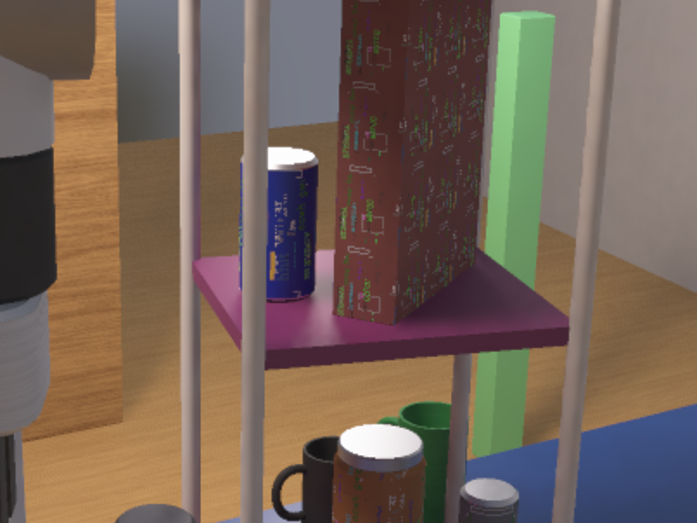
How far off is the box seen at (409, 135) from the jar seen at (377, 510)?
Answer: approximately 1.2 ft
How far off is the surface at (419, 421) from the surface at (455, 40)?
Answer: approximately 1.7 ft
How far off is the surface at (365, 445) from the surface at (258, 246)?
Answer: approximately 1.1 ft
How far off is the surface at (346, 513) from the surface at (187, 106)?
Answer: approximately 1.3 ft
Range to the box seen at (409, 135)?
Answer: approximately 3.9 ft
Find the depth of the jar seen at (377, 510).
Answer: approximately 4.5 ft
